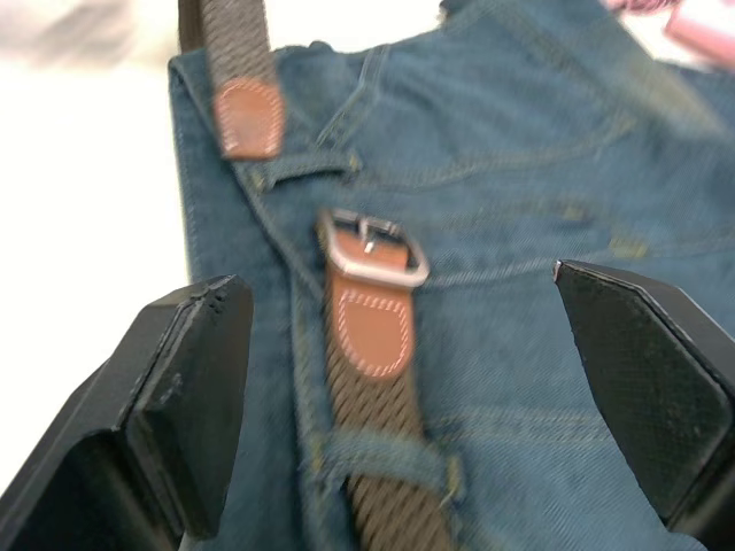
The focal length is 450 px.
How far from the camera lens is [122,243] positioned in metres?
0.20

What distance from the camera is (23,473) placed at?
52 millimetres

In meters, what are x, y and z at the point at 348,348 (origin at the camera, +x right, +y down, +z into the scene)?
(-0.005, 0.026, 0.148)

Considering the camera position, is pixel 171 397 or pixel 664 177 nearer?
pixel 171 397

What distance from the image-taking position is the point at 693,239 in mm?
216

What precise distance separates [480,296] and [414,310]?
0.096 feet

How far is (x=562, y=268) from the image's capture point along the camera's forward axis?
10.2 centimetres

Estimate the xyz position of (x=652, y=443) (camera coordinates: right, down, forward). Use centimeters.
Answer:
(4.6, 2.7, 7.0)

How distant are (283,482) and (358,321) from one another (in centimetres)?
5.5

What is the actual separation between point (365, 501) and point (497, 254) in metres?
0.12

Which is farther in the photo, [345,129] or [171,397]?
[345,129]

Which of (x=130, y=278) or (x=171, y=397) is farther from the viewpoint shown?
(x=130, y=278)

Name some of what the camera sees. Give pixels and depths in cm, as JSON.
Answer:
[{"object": "buckle", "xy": [370, 246], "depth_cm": 18.1}]

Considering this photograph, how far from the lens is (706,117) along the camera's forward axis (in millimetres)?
278

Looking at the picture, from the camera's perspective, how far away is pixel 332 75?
11.37 inches

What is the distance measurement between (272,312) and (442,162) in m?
0.13

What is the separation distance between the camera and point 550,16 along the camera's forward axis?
1.112ft

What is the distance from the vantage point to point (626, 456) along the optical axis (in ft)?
0.25
